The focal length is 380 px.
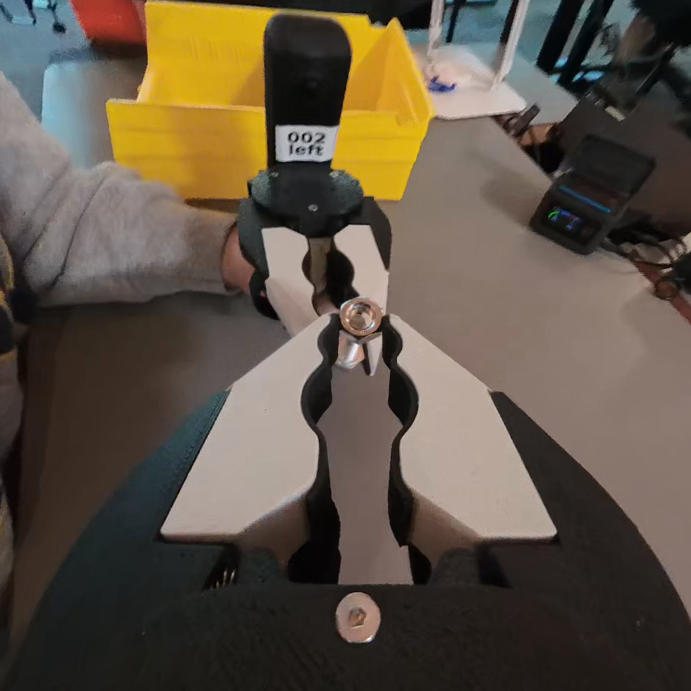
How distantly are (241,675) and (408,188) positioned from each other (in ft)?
1.57

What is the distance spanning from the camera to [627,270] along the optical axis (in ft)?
1.34

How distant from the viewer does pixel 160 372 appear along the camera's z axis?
1.018ft

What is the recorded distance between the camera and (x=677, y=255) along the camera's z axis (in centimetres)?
42.7

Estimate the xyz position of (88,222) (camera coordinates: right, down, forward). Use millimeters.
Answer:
(-192, -92, 299)

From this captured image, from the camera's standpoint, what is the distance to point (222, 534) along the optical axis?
0.212ft

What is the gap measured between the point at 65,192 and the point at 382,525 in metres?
0.34

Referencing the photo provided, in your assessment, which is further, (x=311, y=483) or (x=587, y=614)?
(x=311, y=483)

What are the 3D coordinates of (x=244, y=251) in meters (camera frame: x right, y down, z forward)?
(-0.057, -0.053, 0.222)

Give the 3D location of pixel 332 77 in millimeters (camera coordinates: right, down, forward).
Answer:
(-6, -144, 209)

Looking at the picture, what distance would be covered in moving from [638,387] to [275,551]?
37.5 cm

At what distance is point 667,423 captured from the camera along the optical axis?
310mm

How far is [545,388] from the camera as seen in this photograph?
32.2cm

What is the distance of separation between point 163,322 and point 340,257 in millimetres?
189

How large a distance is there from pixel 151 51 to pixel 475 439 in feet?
1.91

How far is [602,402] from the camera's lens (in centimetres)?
31.8

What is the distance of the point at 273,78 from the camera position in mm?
208

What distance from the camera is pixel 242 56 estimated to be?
475 millimetres

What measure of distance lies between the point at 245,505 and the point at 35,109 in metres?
2.30
